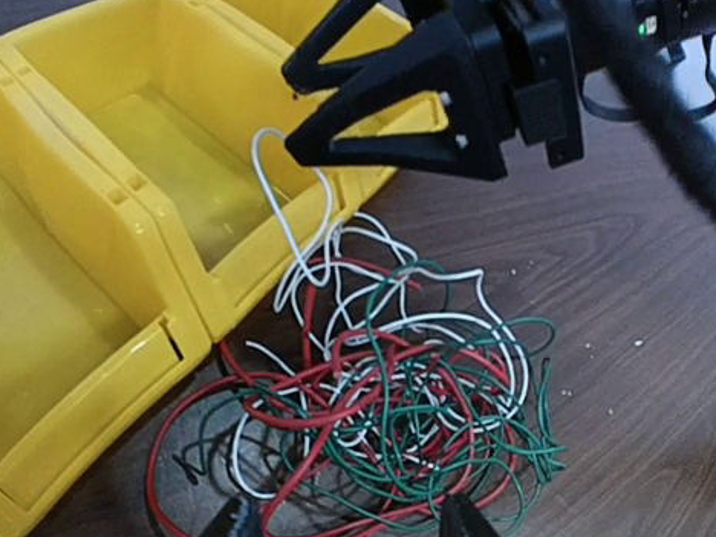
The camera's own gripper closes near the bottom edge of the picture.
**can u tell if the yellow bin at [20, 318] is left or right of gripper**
left

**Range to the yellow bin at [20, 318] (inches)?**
8.3

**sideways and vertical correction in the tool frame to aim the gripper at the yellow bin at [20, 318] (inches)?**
left 6.1, down 1.1

